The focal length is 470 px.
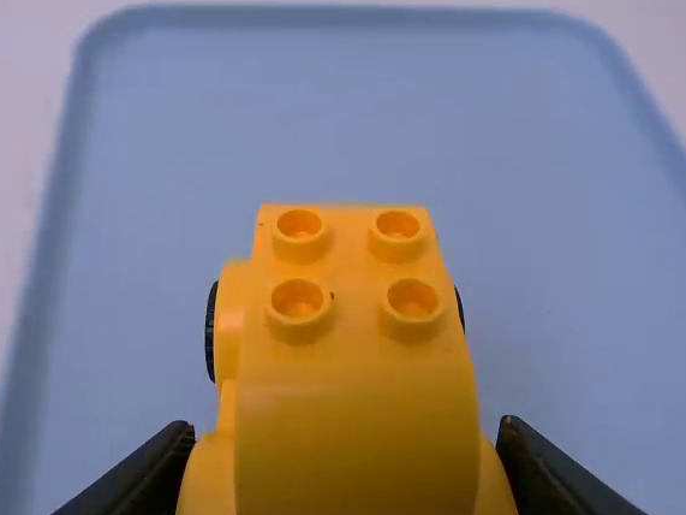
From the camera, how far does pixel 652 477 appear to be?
0.15 meters

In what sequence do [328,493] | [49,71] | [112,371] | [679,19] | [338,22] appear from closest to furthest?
[328,493] < [112,371] < [49,71] < [338,22] < [679,19]

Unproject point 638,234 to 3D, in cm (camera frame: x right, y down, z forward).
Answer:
(12.7, -1.0, 20.1)

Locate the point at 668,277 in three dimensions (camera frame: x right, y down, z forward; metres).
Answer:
(0.133, 0.008, 0.191)

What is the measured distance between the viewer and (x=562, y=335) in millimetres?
174

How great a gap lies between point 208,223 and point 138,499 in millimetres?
131

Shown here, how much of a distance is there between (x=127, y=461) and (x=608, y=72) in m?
0.29

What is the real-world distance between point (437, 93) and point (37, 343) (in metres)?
0.20

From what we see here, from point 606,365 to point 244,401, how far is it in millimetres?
156

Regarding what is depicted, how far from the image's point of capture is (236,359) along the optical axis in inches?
3.79

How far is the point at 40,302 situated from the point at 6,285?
0.058 feet

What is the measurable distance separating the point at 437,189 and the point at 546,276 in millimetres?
57

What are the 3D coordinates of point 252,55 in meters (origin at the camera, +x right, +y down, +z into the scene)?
(-0.046, -0.102, 0.241)

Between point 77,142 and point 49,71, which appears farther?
point 49,71

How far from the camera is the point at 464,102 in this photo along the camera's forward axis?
0.778ft

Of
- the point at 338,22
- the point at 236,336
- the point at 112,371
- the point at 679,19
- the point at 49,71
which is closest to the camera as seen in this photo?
the point at 236,336

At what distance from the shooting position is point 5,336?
0.16 m

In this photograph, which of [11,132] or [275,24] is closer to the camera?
[11,132]

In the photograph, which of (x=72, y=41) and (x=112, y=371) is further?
(x=72, y=41)

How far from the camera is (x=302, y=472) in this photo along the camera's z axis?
0.06 metres

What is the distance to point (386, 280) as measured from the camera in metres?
0.08

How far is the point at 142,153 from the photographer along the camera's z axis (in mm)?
202

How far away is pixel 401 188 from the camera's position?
0.20 m
